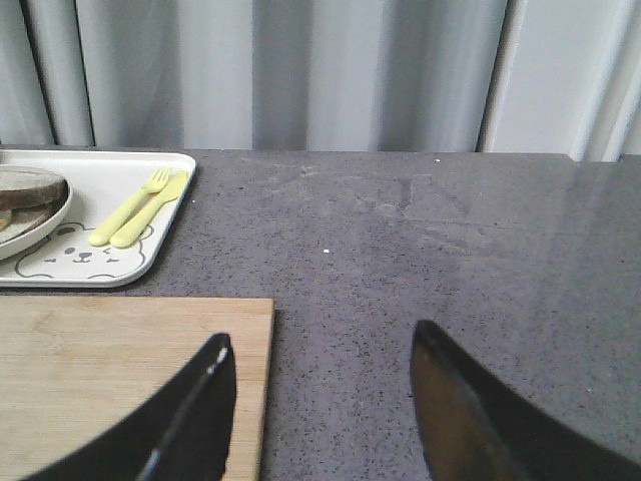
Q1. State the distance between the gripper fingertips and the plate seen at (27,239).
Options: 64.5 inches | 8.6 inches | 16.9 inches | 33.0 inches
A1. 16.9 inches

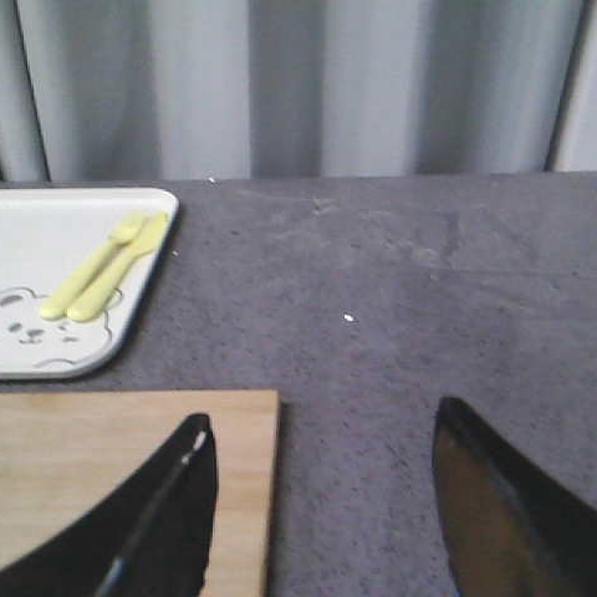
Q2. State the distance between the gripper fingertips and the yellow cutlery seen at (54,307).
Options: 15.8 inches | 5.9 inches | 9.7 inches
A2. 15.8 inches

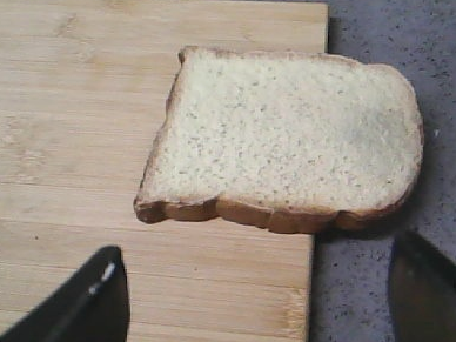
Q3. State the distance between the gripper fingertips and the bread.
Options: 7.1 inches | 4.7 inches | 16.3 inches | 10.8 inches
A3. 7.1 inches

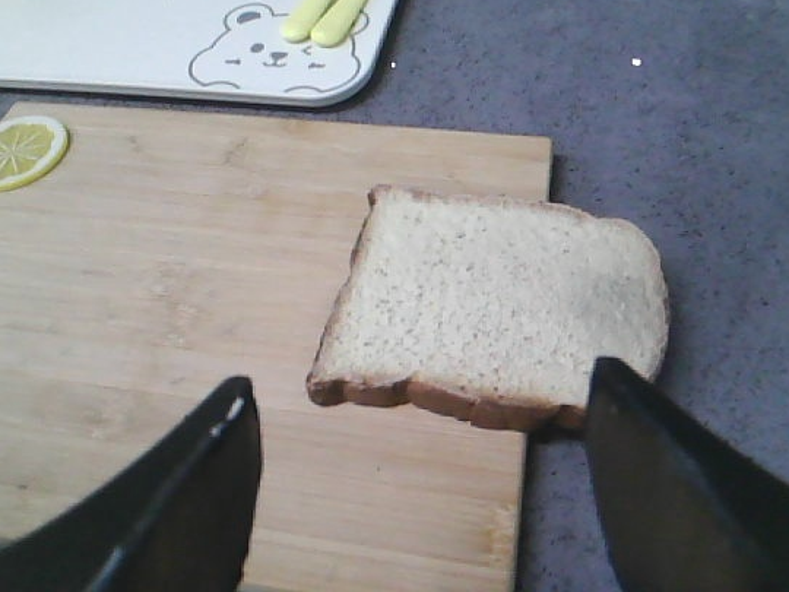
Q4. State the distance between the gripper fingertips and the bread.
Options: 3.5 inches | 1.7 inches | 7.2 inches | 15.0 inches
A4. 7.2 inches

